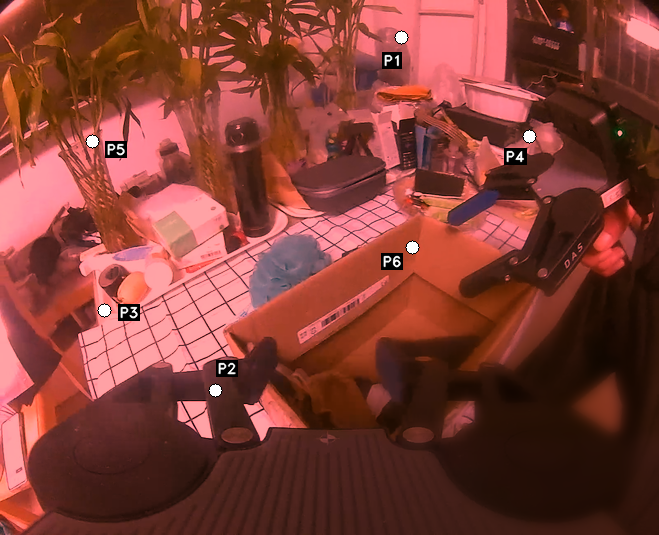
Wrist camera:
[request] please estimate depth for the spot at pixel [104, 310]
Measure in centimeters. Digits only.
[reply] 46.2
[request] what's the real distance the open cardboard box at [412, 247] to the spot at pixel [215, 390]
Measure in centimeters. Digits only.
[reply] 32.7
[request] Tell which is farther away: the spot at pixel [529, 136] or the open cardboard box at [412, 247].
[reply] spot at pixel [529, 136]
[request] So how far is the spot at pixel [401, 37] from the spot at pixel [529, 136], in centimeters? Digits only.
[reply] 84.2
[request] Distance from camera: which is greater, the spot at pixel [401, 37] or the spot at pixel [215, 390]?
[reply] spot at pixel [401, 37]
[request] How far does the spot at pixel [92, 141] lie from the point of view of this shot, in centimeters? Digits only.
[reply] 42.2
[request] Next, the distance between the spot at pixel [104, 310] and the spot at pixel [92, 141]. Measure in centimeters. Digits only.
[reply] 33.3
